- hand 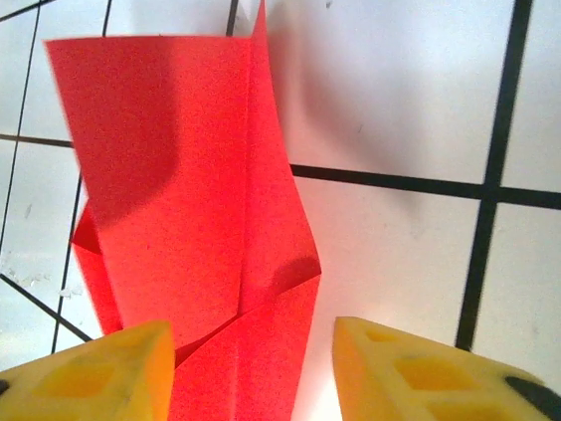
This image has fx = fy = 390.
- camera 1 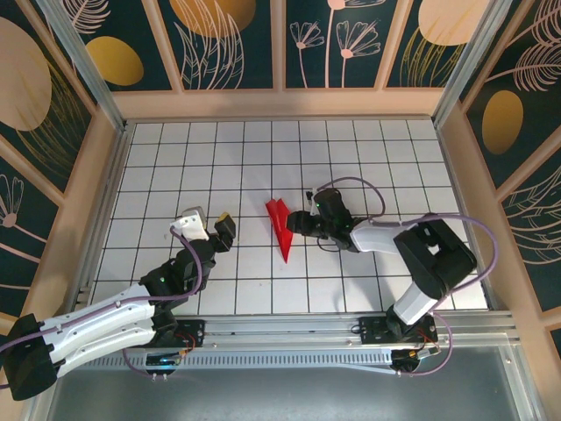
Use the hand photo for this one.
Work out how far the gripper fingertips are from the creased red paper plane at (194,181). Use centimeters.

5.5

